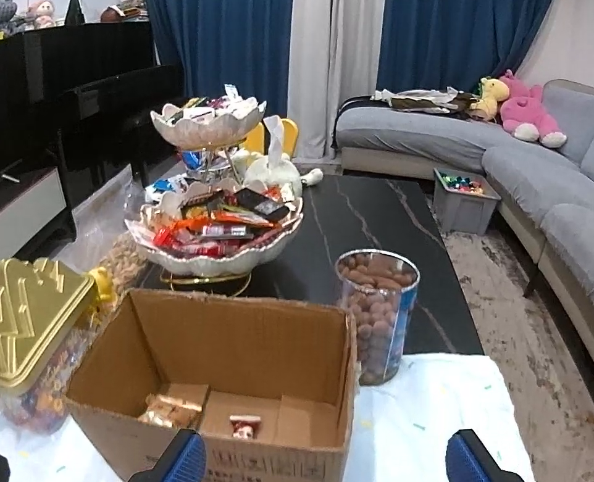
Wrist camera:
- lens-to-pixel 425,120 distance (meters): 1.8
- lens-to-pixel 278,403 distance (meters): 0.4
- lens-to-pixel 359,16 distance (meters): 2.3
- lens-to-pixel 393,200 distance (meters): 1.0
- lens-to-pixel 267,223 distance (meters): 0.6
